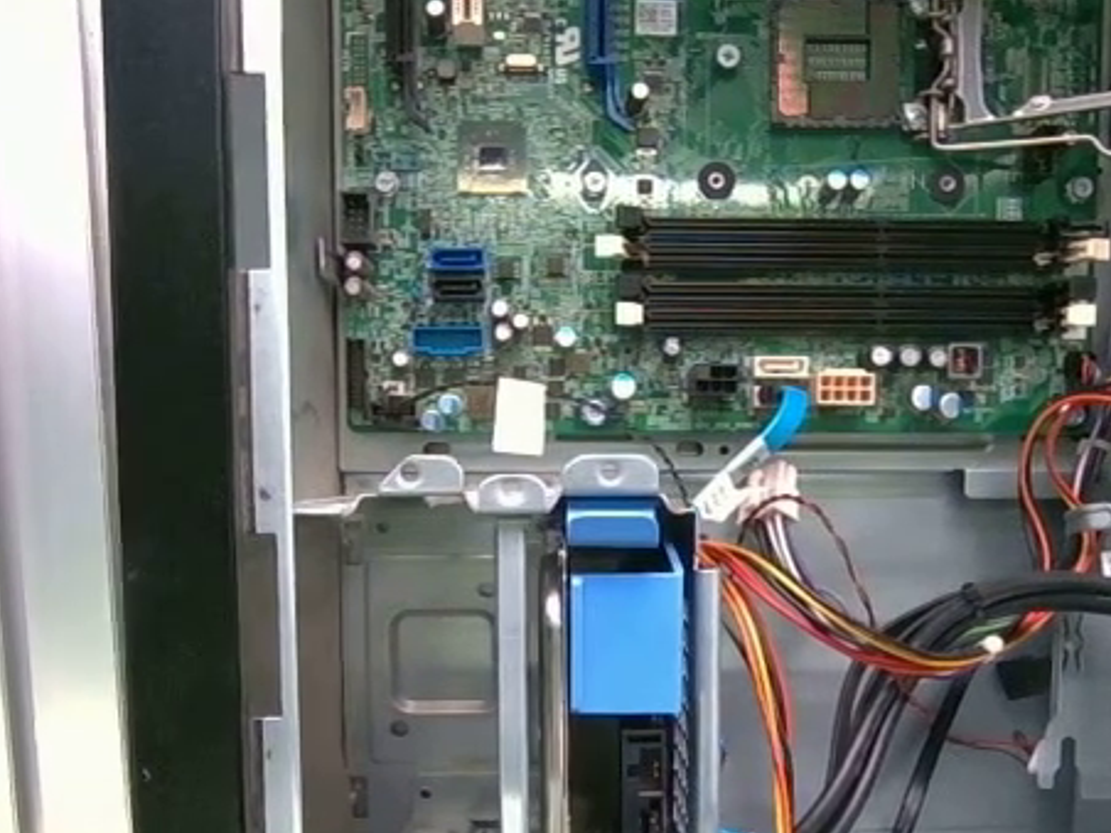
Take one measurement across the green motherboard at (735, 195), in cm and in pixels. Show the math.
Physical span ≈ 24.5 cm
Edges: (342, 195), (1095, 195)
Span in the image = 1095 - 342 = 753 px
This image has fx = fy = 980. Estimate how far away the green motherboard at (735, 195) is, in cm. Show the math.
Depth = focal length × physical span / span in the image = 980 × 24.5 / 753 = 31.9 cm
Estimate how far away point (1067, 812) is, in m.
0.347
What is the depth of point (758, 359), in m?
0.314
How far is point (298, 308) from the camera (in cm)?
27.4
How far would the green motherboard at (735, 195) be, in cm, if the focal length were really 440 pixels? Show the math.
Depth = focal length × physical span / span in the image = 440 × 24.5 / 753 = 14.3 cm
